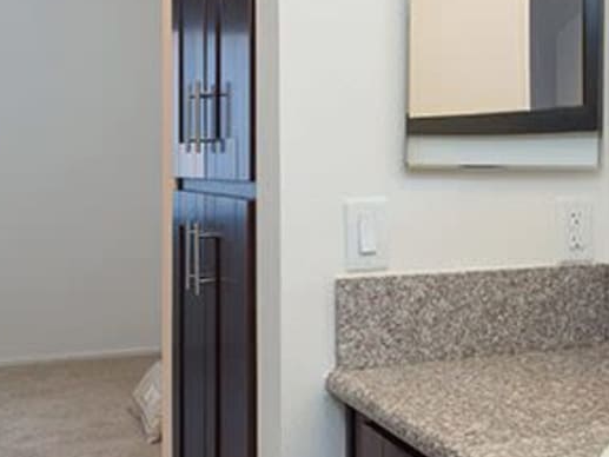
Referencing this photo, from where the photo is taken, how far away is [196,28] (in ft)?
6.64

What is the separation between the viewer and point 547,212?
1.58m

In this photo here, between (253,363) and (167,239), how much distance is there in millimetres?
928

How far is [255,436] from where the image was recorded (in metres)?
1.62

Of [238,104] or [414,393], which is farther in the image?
[238,104]

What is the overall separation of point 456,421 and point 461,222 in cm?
45

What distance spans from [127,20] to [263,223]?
171 inches

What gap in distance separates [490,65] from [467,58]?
0.05 m

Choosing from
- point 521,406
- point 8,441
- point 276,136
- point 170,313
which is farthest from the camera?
point 8,441

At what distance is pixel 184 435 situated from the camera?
2245 millimetres

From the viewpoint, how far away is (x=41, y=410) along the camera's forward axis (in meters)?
4.57

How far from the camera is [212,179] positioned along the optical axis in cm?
189

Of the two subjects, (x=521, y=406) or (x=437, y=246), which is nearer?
(x=521, y=406)

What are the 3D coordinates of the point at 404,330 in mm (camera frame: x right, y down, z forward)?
(162, 163, 1481)

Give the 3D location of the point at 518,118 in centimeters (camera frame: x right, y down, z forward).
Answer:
(37, -19, 157)

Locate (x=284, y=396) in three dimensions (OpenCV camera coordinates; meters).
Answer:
(-0.03, 0.26, 1.45)

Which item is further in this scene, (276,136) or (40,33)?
(40,33)

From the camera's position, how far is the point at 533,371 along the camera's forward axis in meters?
1.41

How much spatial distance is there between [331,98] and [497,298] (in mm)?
436

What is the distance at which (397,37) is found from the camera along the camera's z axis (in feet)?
4.86

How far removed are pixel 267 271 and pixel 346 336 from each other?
0.16m

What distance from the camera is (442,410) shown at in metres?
1.21

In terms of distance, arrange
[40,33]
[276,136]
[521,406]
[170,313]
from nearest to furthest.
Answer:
[521,406]
[276,136]
[170,313]
[40,33]
